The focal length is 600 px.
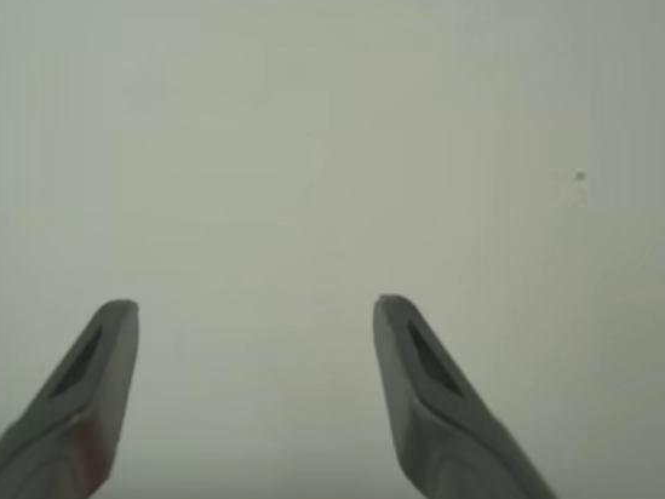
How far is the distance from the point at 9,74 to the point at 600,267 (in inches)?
15.92

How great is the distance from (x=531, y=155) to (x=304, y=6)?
17.4 cm

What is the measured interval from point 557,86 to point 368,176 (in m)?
0.129

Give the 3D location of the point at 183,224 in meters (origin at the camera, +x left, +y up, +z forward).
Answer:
(0.096, 0.015, 0.374)

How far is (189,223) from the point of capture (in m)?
0.374

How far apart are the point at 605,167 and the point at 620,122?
0.029 meters

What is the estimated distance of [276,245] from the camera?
1.255 feet

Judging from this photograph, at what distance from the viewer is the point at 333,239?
391mm

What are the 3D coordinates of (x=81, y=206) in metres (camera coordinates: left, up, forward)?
(0.160, 0.027, 0.365)

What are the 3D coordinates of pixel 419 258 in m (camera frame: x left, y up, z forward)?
(-0.058, -0.007, 0.412)

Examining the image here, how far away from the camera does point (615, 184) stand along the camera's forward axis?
40.6 cm

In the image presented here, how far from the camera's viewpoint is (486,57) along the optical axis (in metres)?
0.379

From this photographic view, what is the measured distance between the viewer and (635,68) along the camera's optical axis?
38.0 centimetres

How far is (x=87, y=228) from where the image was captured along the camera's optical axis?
0.369m

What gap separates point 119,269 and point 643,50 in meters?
0.355

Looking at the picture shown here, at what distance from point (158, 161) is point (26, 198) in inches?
3.48

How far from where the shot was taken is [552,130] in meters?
0.396

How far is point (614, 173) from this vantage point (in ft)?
1.326
